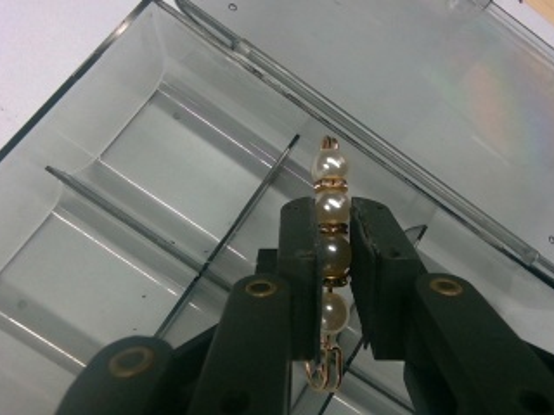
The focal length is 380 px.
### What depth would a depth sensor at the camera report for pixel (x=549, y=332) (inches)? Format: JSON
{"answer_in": 6.4}

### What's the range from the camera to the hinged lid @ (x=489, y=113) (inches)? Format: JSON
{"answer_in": 6.8}

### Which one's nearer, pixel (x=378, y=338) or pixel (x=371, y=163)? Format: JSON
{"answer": "pixel (x=378, y=338)"}

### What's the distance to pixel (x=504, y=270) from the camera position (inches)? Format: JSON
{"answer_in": 6.0}

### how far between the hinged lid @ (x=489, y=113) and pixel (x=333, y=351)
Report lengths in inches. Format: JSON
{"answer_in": 5.7}

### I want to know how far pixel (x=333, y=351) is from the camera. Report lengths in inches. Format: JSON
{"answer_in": 3.5}

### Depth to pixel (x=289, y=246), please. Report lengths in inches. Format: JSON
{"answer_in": 3.1}

